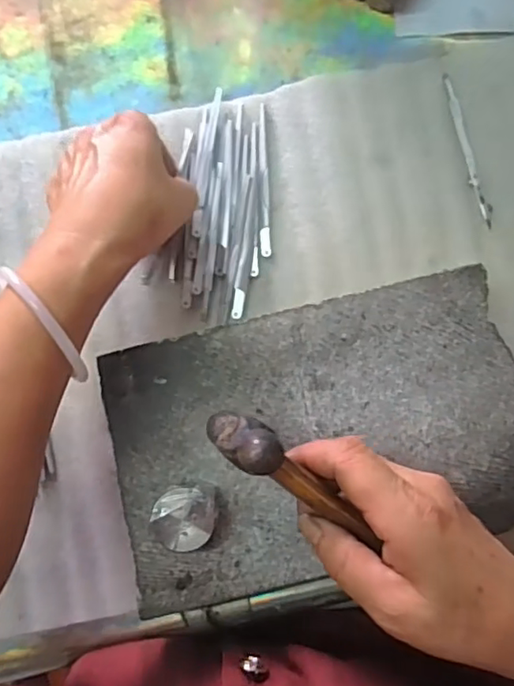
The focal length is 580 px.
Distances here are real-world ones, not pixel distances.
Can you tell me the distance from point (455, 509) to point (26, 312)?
20.9 cm

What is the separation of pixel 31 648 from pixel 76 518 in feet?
0.286

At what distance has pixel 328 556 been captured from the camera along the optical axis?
0.839 ft

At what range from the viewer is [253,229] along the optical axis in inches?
15.40

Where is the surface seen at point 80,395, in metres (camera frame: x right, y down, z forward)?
(-0.115, 0.035, 0.392)

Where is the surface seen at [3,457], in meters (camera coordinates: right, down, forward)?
(-0.110, 0.051, 0.261)

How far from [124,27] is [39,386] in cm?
28.0

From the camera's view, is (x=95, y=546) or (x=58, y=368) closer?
(x=58, y=368)

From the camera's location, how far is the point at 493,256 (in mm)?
379

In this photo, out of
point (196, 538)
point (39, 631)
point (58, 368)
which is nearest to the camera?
point (58, 368)

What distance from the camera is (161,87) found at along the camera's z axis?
0.414 m

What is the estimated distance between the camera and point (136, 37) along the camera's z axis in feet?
1.367

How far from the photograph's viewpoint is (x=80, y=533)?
388mm

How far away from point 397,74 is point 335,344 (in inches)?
7.85

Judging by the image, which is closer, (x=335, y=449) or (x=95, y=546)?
(x=335, y=449)

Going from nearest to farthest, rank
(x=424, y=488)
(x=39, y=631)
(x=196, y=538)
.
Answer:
(x=424, y=488) < (x=196, y=538) < (x=39, y=631)

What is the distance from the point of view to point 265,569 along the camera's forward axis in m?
0.321

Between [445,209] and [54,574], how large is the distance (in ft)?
1.163

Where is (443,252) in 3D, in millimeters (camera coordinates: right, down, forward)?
(126, -60, 385)

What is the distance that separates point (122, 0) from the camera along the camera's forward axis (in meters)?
0.418

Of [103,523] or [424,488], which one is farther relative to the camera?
[103,523]

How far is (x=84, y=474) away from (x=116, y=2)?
32.2 centimetres

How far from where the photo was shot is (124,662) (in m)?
0.350
